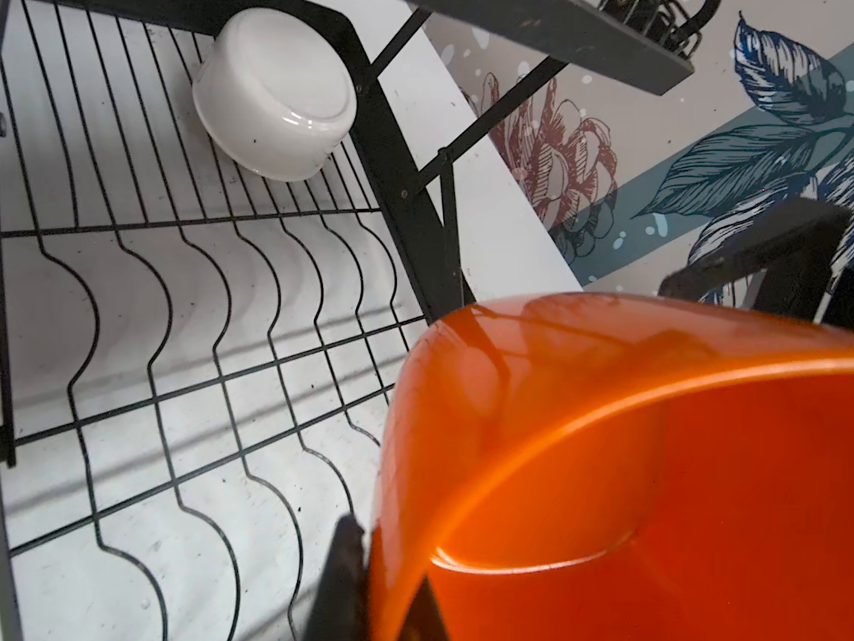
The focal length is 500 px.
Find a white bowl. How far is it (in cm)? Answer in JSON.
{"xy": [275, 95], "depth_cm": 31.2}
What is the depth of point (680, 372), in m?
0.062
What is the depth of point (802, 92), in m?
0.499
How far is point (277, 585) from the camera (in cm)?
25.6
